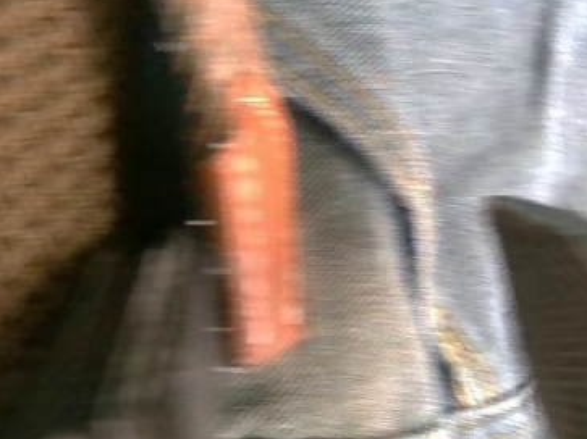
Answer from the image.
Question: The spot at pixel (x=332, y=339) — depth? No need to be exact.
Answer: 11 cm.

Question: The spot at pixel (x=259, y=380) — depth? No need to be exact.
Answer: 11 cm.

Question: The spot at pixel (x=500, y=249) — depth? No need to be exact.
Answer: 9 cm.

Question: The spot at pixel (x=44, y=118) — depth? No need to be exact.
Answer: 8 cm.

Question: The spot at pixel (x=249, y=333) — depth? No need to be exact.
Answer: 9 cm.

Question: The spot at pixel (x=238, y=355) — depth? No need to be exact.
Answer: 9 cm.

